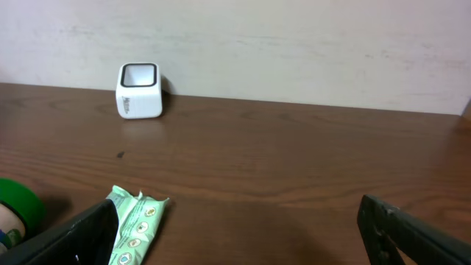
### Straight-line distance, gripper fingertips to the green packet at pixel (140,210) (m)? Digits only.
0.209

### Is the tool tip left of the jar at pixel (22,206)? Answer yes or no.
no

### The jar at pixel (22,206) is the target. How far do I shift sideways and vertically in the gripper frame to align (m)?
left: 0.213, down: 0.097

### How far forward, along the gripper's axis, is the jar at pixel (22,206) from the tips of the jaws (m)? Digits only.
0.112

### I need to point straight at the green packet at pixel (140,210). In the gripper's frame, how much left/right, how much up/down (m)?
left: 0.106, down: 0.121

